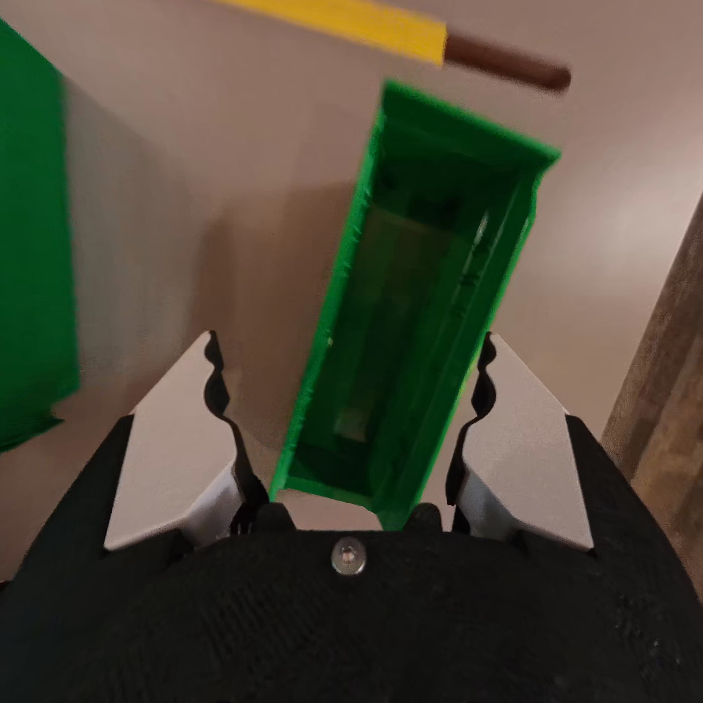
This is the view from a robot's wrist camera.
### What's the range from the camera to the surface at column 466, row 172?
0.205 meters.

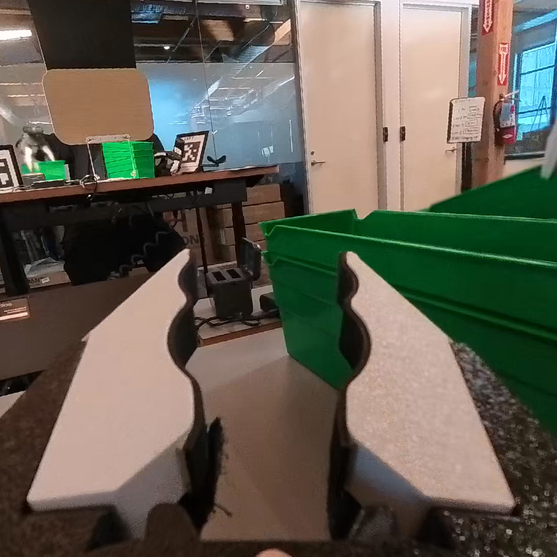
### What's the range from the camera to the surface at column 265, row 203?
4.239 meters.

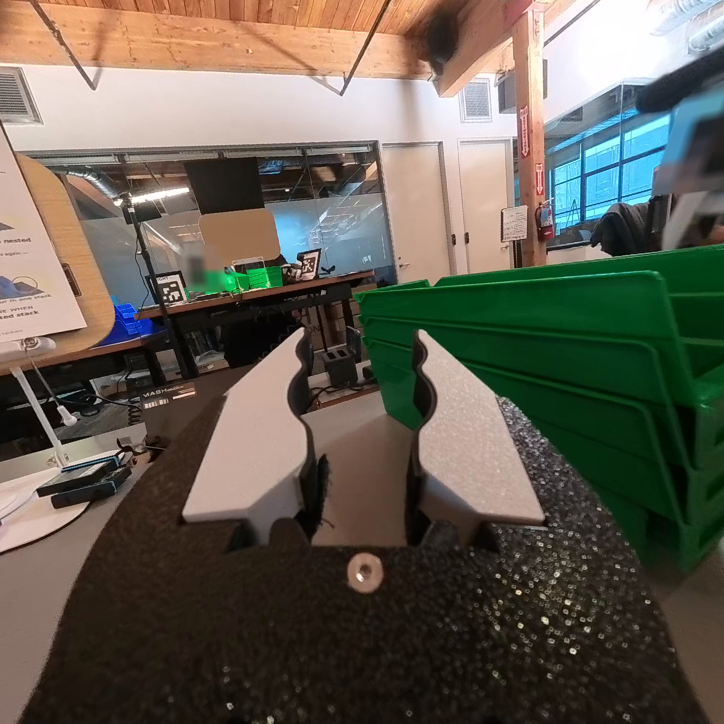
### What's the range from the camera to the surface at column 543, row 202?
3.239 meters.

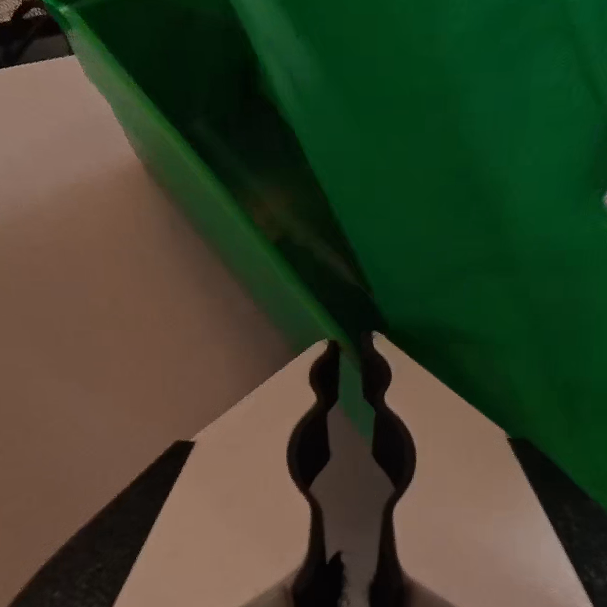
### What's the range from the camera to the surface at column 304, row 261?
0.267 meters.

